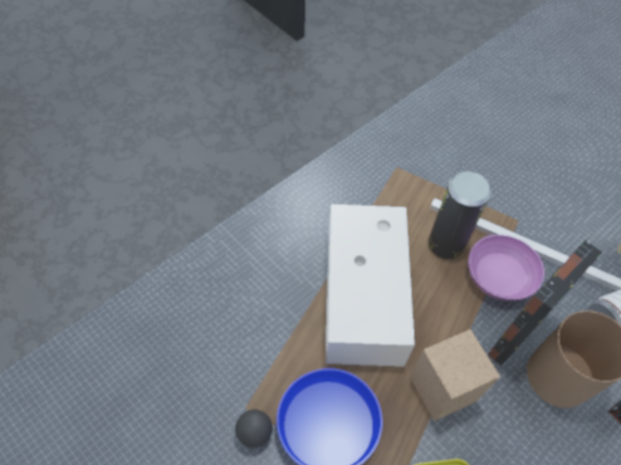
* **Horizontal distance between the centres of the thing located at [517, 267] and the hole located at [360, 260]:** 20.4 cm
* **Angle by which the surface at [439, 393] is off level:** 90 degrees
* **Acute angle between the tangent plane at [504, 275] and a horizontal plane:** 0 degrees
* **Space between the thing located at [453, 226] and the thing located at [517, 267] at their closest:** 0.9 cm
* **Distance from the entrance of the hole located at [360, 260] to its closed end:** 1.6 cm
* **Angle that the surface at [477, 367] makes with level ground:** 0 degrees
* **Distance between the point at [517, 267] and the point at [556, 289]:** 20.4 cm
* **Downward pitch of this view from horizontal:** 56 degrees
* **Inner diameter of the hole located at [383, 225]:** 1.9 cm
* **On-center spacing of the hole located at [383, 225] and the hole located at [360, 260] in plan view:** 6.3 cm
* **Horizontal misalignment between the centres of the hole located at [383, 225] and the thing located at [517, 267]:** 17.3 cm
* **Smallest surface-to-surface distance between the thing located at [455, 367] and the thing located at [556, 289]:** 4.4 cm
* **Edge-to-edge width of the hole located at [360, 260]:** 1.6 cm
